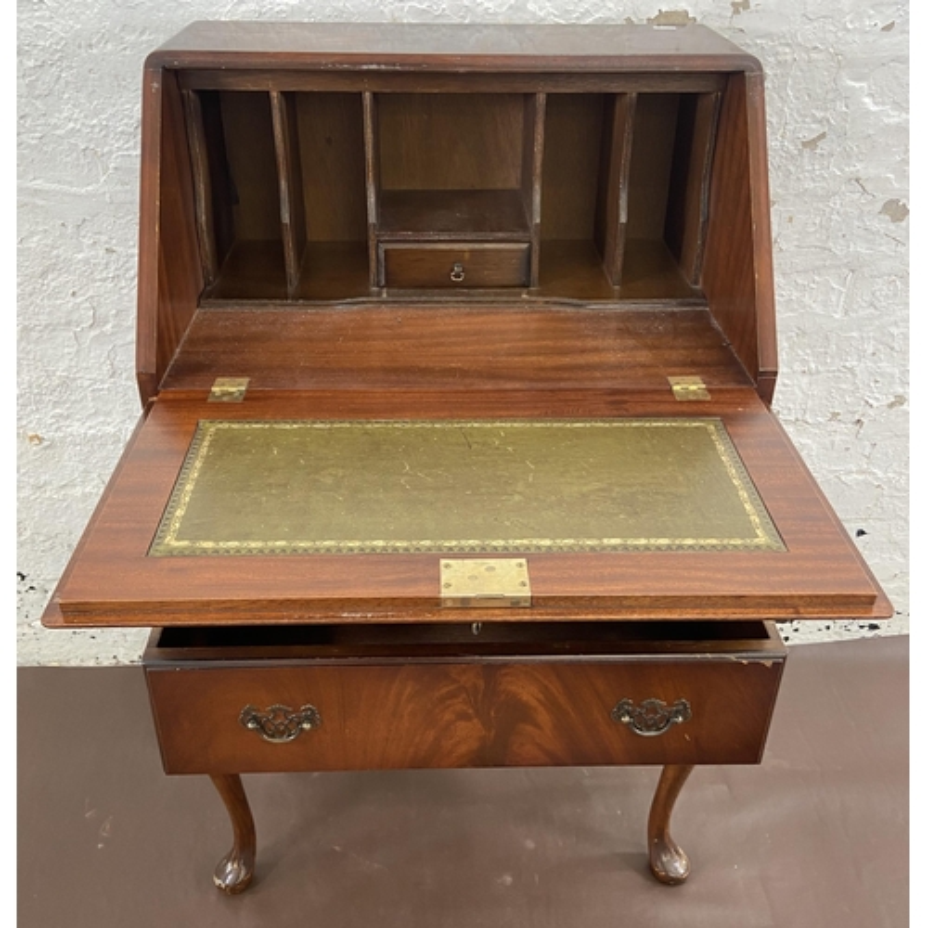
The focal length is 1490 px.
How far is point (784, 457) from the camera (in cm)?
151.9
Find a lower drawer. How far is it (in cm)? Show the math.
Location: (457, 696)
Opposite edges: (156, 702), (774, 696)
Size in the image = √((774 − 156)² + (702 − 696)²) = 618 px
Physical size ≈ 64.2 cm
Depth = focal length × physical size ÷ size in the image = 1490 × 64.2 ÷ 618 = 154.8 cm
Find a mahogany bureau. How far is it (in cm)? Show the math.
Location: (461, 409)
Opposite edges: (431, 30), (483, 765)
Size in the image = √((483 − 431)² + (765 − 30)²) = 737 px
Physical size ≈ 78.7 cm
Depth = focal length × physical size ÷ size in the image = 1490 × 78.7 ÷ 737 = 159.1 cm
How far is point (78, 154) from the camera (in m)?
1.88
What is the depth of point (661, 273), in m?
1.79
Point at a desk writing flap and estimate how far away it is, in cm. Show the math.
Location: (455, 494)
Opposite edges: (91, 524), (834, 516)
Size in the image = √((834 − 91)² + (524 − 516)²) = 743 px
Physical size ≈ 71.7 cm
Depth = focal length × physical size ÷ size in the image = 1490 × 71.7 ÷ 743 = 143.8 cm
